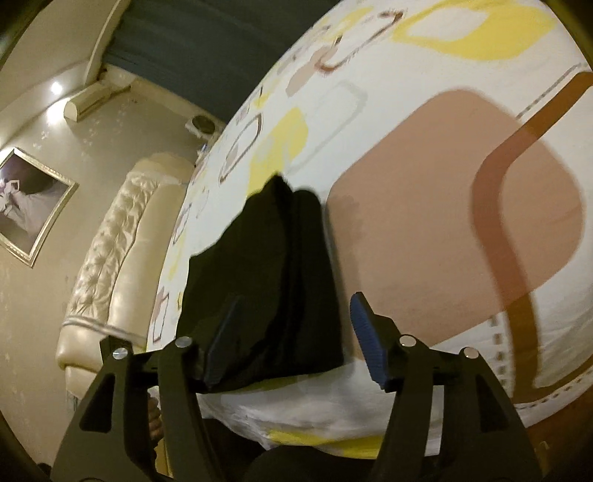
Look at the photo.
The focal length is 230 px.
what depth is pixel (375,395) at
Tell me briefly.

Somewhere near 10.9 centimetres.

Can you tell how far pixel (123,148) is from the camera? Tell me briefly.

181.2 centimetres or so.

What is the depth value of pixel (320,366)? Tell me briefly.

Around 13.9 centimetres.

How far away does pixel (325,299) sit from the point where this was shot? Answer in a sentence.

Its depth is about 16.3 centimetres.

